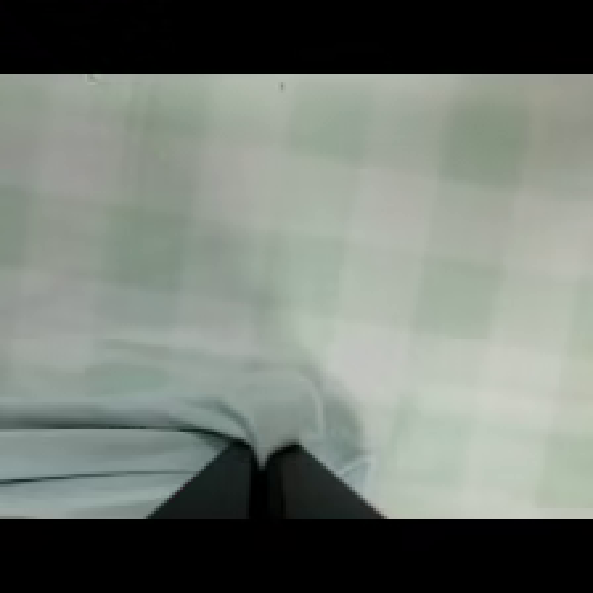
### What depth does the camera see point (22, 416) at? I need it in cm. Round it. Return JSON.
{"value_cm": 29}

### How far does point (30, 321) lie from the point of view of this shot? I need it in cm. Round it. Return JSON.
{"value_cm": 29}

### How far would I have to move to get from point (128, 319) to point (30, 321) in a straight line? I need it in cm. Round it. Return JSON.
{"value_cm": 5}

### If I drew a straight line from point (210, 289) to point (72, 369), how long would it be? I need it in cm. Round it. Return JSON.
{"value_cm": 8}

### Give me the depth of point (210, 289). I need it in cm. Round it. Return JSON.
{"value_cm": 30}

